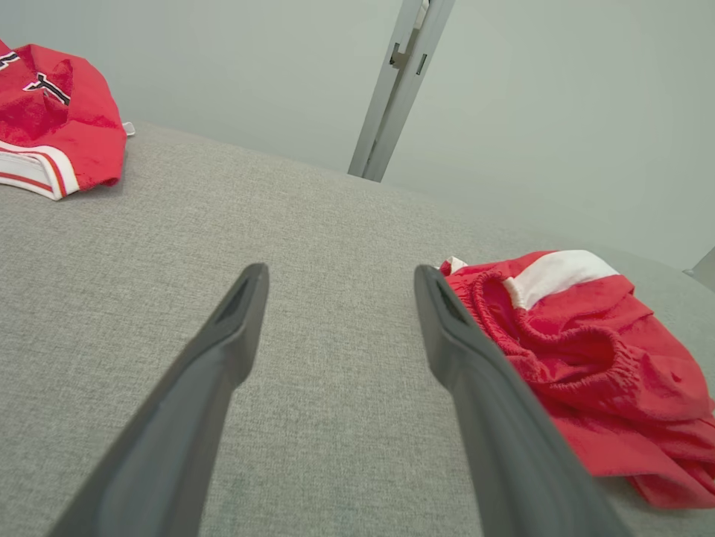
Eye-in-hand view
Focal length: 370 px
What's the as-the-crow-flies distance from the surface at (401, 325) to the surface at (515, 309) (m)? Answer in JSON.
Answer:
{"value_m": 0.073}
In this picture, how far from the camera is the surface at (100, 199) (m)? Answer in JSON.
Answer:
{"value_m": 0.252}
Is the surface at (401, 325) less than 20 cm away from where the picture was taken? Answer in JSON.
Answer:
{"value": false}
